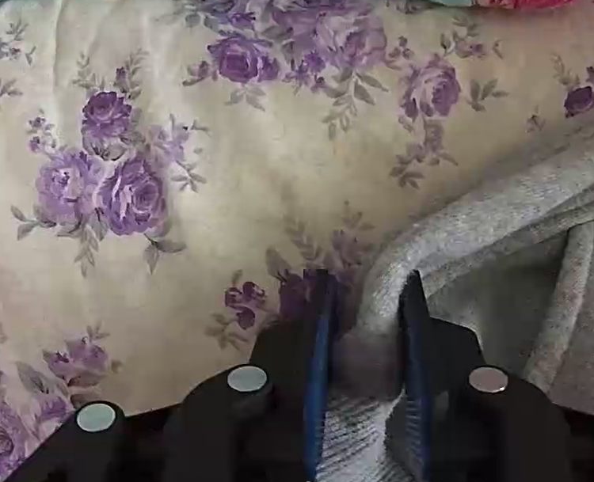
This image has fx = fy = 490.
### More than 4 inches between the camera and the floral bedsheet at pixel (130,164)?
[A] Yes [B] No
[A]

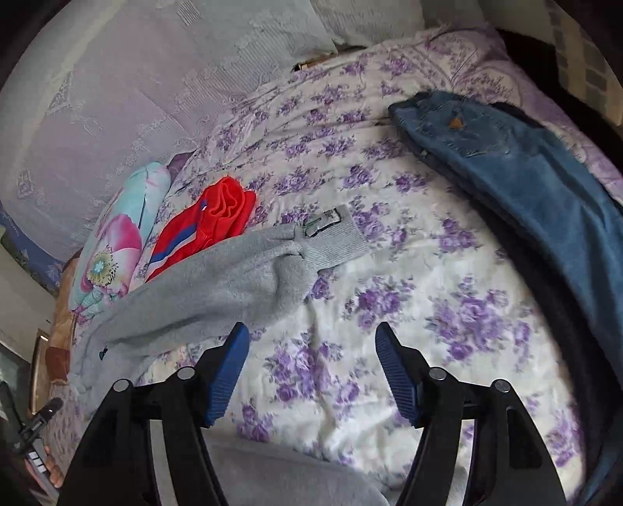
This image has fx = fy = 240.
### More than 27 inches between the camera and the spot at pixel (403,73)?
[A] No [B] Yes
[A]

